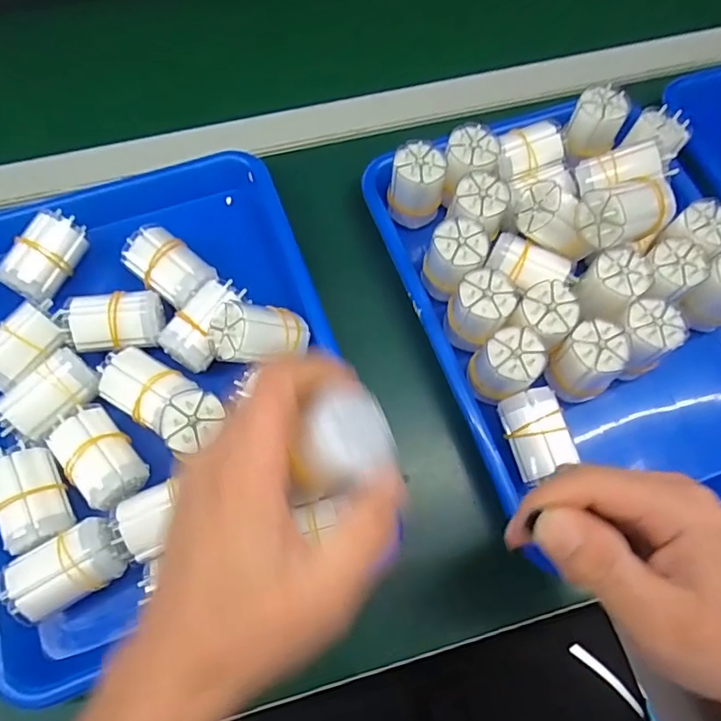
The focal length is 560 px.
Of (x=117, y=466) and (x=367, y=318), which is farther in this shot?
(x=367, y=318)

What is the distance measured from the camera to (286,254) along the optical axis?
41.1cm

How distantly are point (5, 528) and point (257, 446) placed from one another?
22.0cm

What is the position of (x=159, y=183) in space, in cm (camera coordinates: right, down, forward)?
(-15.5, -13.7, 43.5)

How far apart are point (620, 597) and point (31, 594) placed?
30.8 centimetres

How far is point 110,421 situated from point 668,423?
38.3 cm

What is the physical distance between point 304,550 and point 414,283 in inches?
9.53

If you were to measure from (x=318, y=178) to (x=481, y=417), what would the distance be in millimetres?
251

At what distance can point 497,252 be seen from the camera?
0.406 metres

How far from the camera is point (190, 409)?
1.095ft

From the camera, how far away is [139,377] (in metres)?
0.359

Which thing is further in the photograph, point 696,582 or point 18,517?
point 18,517

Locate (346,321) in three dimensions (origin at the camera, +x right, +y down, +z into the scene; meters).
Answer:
(-0.011, -0.031, 0.446)

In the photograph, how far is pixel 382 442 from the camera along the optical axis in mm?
231

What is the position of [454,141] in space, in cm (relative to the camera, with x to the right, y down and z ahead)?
(6.9, -16.0, 41.0)

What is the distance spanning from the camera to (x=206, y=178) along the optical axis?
441 mm

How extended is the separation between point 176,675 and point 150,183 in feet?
1.155

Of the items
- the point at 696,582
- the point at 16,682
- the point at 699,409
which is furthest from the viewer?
the point at 699,409

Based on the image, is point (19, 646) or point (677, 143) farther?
point (677, 143)

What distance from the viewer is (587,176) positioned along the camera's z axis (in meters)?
0.413

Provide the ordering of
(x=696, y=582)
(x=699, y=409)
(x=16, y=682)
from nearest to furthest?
(x=696, y=582), (x=16, y=682), (x=699, y=409)

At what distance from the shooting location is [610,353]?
0.353 meters

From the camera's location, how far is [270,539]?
205mm
